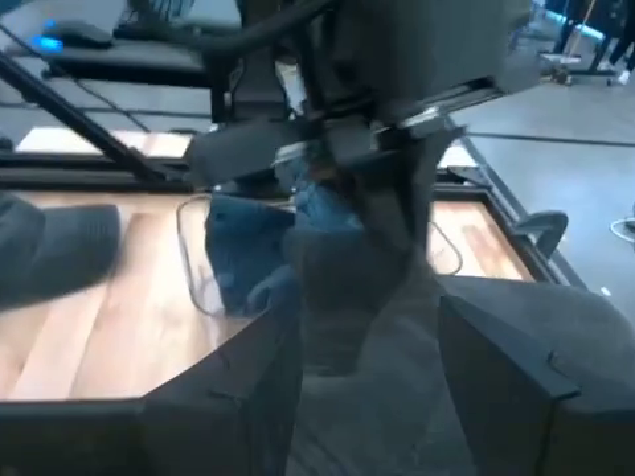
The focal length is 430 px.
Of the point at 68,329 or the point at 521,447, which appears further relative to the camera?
the point at 68,329

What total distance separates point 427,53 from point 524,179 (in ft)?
9.42

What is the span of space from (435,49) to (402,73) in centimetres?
1.6

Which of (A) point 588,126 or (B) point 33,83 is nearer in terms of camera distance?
(B) point 33,83

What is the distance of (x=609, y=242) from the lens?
7.378 ft

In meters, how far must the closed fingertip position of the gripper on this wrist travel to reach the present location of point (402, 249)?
0.11

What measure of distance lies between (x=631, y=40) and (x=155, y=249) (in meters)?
5.45

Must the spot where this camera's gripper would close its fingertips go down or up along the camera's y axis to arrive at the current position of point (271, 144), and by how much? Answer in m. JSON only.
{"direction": "up", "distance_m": 0.056}

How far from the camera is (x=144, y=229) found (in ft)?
1.83

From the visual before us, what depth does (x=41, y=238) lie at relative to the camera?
465 mm

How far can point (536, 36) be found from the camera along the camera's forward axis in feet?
15.44

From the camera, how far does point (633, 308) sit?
72.77 inches

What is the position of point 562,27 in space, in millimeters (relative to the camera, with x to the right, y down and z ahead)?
(2664, -2288, 4489)

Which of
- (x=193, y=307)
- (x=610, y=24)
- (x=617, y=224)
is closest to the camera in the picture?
(x=193, y=307)

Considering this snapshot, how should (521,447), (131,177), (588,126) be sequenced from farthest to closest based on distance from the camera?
(588,126)
(131,177)
(521,447)

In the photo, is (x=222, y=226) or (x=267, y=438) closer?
(x=267, y=438)

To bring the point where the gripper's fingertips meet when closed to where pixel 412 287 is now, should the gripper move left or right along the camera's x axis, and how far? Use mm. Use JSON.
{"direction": "right", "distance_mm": 32}

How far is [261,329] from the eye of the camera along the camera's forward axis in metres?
0.08

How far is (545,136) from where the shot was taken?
3203 millimetres

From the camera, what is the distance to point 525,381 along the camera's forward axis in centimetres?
6.5

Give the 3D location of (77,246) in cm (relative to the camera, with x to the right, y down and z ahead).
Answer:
(-26.0, 0.9, 47.5)

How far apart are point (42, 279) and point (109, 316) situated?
0.249 ft

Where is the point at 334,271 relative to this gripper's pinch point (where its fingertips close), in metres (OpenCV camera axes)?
(-0.007, -0.002, 0.107)

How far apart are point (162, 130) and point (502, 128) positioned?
3068 millimetres

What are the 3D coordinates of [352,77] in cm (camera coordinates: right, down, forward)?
(1.5, -6.9, 18.2)

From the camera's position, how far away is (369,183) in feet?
0.66

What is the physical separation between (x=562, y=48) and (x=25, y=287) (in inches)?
215.79
